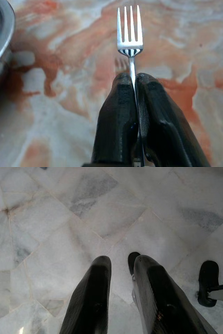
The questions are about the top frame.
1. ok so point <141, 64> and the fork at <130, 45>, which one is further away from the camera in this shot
Point <141, 64> is further.
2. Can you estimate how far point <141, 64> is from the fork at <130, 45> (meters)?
Just about 0.032 meters.
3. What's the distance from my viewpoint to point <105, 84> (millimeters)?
Maybe 140 millimeters.
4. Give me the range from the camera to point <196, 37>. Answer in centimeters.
It's about 19.1 centimeters away.
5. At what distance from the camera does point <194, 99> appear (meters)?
The camera is 0.132 meters from point <194, 99>.
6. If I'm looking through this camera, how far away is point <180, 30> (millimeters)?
Somewhere near 198 millimeters.
